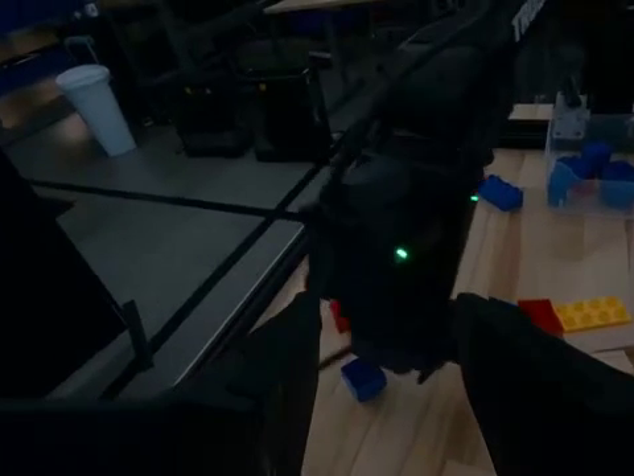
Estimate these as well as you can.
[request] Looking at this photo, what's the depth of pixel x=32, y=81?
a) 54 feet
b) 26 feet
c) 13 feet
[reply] c) 13 feet
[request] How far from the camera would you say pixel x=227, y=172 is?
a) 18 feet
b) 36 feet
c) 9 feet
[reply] c) 9 feet
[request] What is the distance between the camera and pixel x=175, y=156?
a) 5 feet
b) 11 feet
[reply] b) 11 feet
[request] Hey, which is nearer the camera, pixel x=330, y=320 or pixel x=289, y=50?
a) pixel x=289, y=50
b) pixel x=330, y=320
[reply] b) pixel x=330, y=320
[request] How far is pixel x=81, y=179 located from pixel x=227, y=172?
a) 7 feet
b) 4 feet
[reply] b) 4 feet
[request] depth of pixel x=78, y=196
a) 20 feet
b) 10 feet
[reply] b) 10 feet
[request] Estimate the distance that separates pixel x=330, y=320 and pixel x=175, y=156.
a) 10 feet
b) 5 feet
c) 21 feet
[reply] a) 10 feet
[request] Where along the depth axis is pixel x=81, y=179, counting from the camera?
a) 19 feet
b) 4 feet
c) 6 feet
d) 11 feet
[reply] d) 11 feet
